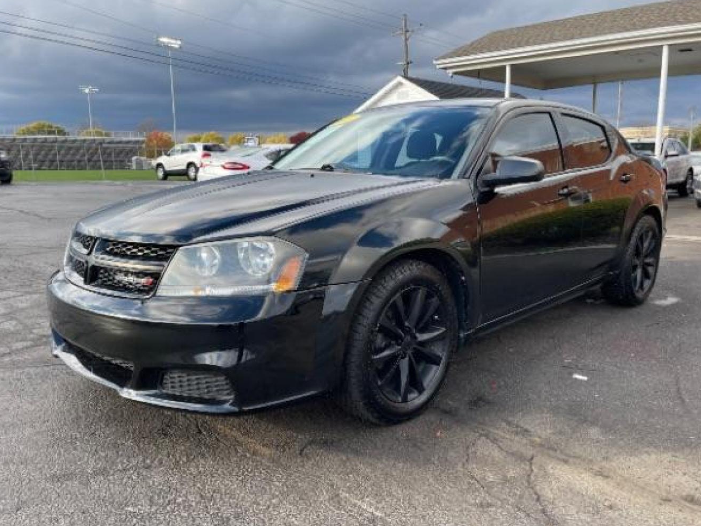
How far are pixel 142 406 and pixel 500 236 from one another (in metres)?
2.04

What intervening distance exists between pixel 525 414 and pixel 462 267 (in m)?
0.80

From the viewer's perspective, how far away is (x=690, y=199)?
16.7 meters

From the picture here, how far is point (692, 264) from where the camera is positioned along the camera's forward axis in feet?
22.6

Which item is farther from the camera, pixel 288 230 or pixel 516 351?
pixel 516 351

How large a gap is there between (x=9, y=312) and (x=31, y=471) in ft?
8.61

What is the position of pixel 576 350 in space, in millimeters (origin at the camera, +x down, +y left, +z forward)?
(574, -1489, 3919)

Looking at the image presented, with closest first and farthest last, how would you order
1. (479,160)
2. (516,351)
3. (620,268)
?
(479,160) < (516,351) < (620,268)

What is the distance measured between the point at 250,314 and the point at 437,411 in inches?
48.8

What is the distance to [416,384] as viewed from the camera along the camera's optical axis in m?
2.90

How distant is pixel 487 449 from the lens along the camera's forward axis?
2.62m

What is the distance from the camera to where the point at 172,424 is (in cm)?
283

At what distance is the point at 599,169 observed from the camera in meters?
4.24

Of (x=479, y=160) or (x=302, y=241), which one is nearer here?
(x=302, y=241)

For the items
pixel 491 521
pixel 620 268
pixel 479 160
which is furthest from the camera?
pixel 620 268

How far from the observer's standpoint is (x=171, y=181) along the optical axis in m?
26.6

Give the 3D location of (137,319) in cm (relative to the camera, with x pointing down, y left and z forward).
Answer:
(22, 82, 233)

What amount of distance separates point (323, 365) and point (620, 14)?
790 inches

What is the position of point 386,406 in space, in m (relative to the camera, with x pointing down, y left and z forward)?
(0.65, -0.16, 2.71)

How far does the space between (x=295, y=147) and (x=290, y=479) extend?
2.63m

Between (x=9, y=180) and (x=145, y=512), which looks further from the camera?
(x=9, y=180)

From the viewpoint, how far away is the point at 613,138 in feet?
15.1

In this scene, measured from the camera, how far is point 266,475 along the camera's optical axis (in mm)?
2423
